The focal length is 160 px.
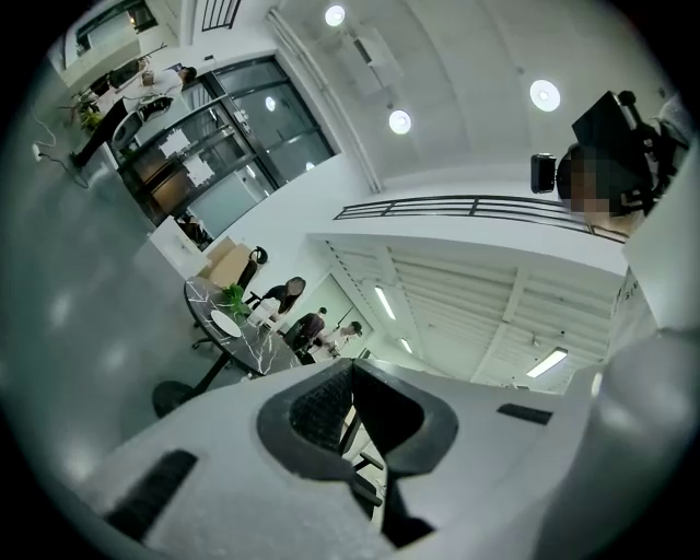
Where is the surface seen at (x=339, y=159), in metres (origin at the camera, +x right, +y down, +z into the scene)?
(-0.311, -3.190, 3.821)

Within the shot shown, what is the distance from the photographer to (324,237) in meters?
3.38

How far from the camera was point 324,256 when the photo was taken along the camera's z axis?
4.24m

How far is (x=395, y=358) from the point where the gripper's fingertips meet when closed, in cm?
695.4

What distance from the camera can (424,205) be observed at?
2.52 m

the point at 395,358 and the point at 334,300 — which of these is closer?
the point at 334,300

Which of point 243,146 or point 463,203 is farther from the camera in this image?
point 243,146

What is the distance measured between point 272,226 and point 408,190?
3.27m

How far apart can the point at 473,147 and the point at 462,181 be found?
773 mm

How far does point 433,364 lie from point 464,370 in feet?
5.02

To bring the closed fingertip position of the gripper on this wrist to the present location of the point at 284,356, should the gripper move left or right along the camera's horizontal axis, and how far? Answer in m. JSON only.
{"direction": "left", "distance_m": 0.390}

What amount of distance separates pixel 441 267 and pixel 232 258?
11.795 feet

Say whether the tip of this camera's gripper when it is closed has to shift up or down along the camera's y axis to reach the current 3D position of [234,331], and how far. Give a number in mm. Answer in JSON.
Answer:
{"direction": "down", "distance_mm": 166}

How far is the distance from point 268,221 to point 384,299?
9.663 ft

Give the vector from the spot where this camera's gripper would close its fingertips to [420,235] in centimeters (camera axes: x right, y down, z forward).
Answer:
(78.5, -55.4, 167.4)

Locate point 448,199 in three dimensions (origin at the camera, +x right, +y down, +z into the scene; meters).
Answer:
(1.644, -1.345, 2.399)

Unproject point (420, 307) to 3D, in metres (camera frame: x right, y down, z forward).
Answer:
(1.509, 0.627, 3.430)

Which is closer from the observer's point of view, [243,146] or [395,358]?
[243,146]

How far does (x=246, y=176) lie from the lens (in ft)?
9.45

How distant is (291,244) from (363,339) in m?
4.63

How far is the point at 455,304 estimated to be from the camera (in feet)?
8.46

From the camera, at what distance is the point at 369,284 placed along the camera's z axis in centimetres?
364.5

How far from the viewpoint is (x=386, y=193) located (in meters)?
4.15

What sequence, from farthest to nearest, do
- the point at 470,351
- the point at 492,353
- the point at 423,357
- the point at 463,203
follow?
the point at 423,357 > the point at 470,351 > the point at 492,353 > the point at 463,203

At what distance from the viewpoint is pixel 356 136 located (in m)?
3.38

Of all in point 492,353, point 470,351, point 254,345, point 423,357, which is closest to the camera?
point 254,345

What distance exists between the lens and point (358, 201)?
14.808ft
